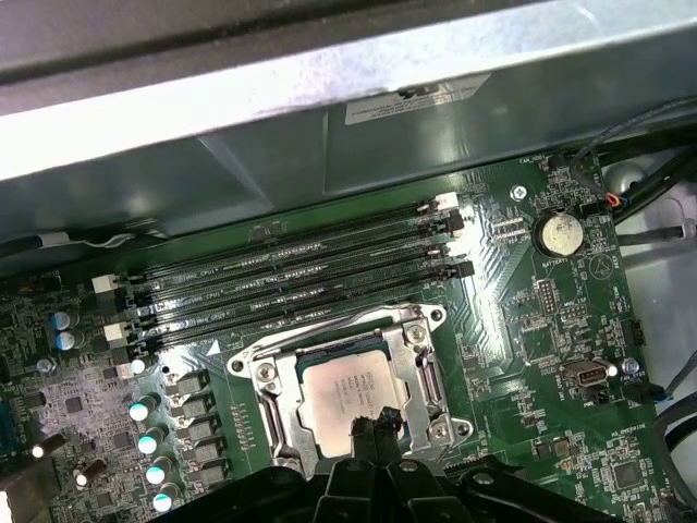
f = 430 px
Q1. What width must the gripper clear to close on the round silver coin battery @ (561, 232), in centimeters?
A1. About 2.1 cm, judging by the image.

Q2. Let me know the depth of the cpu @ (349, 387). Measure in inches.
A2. It's about 7.6 in away.

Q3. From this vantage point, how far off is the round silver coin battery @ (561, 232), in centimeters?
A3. 20.2 cm, roughly.

